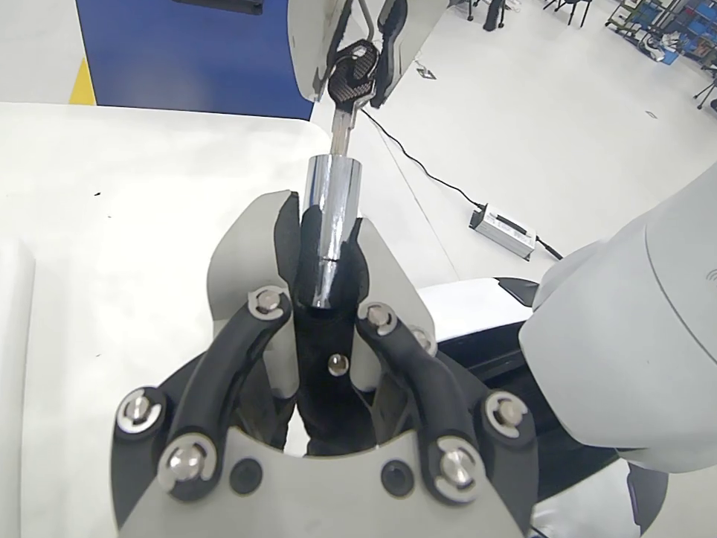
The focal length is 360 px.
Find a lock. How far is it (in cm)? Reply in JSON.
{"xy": [334, 199], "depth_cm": 11.1}
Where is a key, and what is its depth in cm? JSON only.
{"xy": [352, 76], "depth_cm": 11.7}
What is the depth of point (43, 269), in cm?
36.5
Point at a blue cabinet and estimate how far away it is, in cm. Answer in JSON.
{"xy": [166, 13], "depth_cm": 53.8}
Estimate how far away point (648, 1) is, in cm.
492.3
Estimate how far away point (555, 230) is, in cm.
176.3
